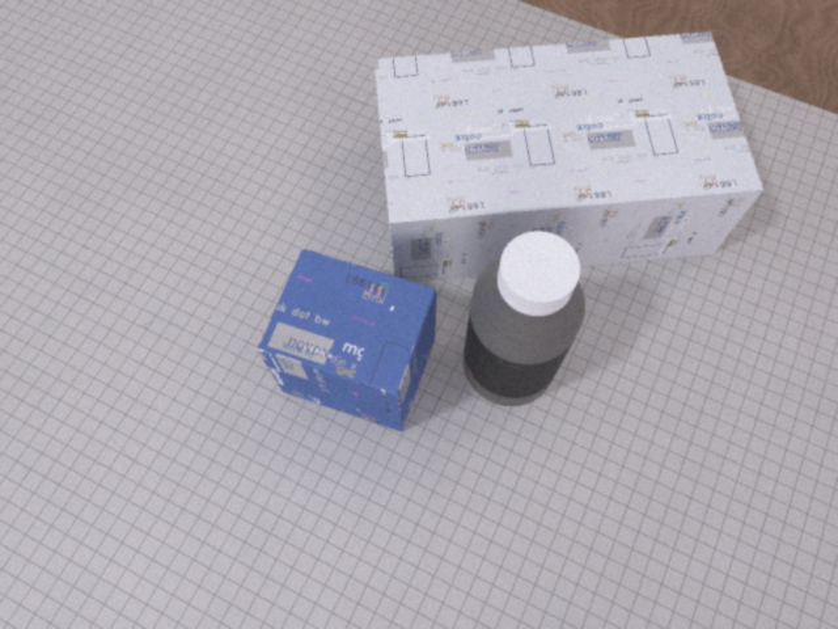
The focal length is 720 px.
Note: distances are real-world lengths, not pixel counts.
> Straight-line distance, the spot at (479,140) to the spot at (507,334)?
10.8 centimetres
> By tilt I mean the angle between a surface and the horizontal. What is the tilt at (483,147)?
0 degrees
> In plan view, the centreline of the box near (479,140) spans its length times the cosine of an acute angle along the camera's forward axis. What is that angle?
85 degrees
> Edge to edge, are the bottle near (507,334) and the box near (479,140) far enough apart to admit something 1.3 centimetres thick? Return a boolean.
true
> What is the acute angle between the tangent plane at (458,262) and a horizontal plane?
90 degrees
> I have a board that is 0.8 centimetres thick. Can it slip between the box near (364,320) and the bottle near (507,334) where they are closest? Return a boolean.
true
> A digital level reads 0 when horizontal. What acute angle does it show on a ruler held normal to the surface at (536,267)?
90 degrees
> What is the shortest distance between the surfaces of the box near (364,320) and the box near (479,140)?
2.4 centimetres
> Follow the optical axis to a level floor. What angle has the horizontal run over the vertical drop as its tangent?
23 degrees
